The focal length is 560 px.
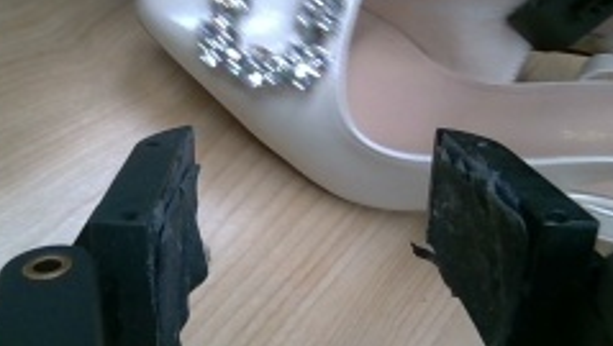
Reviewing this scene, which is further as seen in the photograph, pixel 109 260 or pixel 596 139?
pixel 596 139

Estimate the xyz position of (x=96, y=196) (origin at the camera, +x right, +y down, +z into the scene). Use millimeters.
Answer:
(-69, 8, 177)

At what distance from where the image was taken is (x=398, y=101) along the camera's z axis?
0.702 ft

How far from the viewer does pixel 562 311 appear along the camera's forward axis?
0.080 m

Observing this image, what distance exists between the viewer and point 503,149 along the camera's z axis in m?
0.099

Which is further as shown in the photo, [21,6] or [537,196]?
[21,6]

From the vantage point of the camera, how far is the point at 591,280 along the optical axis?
0.257 ft

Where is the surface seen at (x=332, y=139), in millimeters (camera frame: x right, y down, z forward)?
(8, -11, 183)

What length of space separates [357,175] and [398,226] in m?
0.038

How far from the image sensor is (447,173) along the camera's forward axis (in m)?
0.102

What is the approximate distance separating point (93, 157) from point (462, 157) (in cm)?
13.0

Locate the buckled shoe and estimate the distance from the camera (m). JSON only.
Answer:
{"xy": [434, 114], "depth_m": 0.215}

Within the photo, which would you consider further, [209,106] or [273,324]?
[209,106]

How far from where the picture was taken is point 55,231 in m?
0.168

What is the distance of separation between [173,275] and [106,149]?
0.114m

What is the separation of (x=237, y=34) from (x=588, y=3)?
0.120m

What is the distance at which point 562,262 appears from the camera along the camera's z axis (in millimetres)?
78

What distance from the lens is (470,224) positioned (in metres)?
0.095
